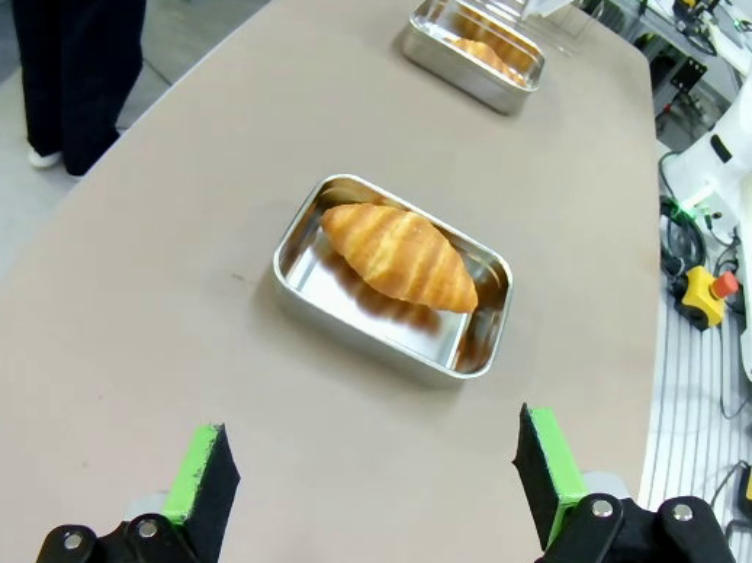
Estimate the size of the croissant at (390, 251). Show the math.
True size ≈ 12.3 cm
Edge pixels: (327, 234), (468, 273)
Apparent size = √((468 - 327)² + (273 - 234)²) = 146 px
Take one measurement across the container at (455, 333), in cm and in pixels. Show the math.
True size ≈ 19.4 cm
Edge pixels: (289, 226), (500, 339)
Apparent size = √((500 - 289)² + (339 - 226)²) = 239 px
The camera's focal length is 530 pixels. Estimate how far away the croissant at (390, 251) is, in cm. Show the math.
Distance = focal length × true size / apparent size = 530 × 12.3 / 146 = 44.7 cm
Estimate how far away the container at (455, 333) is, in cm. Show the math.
Distance = focal length × true size / apparent size = 530 × 19.4 / 239 = 43.0 cm
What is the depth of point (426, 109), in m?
0.597
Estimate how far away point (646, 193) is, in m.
0.675
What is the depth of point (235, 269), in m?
0.425
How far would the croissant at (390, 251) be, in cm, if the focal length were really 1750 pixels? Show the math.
Distance = focal length × true size / apparent size = 1750 × 12.3 / 146 = 147.4 cm
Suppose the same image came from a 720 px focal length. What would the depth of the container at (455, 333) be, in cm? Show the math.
Distance = focal length × true size / apparent size = 720 × 19.4 / 239 = 58.4 cm
